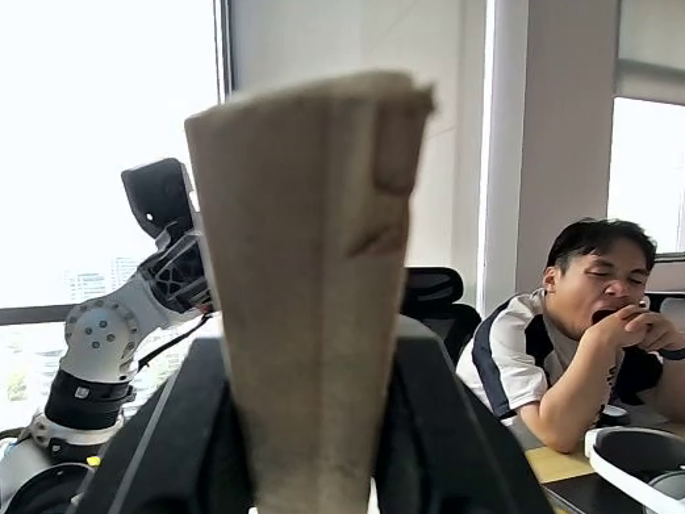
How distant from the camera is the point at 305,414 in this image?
6.4 cm

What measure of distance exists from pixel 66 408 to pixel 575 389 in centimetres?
86.0

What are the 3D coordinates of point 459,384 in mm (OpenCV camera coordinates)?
(20, 21, 67)

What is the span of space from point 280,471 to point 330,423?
1.5 centimetres

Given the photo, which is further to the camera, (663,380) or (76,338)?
(663,380)

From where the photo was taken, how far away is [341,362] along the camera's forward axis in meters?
0.062

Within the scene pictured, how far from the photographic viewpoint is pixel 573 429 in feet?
2.603

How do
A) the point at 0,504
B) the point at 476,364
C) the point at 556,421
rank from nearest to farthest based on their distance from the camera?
1. the point at 0,504
2. the point at 556,421
3. the point at 476,364

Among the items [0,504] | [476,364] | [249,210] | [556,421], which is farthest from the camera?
[476,364]

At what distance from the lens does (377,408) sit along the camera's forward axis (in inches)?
2.55

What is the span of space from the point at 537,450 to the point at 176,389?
3.084 feet

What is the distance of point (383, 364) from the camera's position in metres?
0.063

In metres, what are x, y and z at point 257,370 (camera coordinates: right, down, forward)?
(-0.014, 0.018, 0.062)

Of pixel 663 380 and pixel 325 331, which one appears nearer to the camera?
pixel 325 331

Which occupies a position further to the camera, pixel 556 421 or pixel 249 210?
pixel 556 421

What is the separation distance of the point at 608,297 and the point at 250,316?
103.2 centimetres

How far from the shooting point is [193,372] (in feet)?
0.216

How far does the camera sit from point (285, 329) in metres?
0.060

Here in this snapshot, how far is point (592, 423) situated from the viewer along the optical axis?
80.8cm

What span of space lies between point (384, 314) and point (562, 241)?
1067mm

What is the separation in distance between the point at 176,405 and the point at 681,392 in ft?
3.903

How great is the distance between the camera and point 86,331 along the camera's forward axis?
1.014 feet

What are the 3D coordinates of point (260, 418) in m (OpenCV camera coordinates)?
(-0.014, 0.027, 0.065)
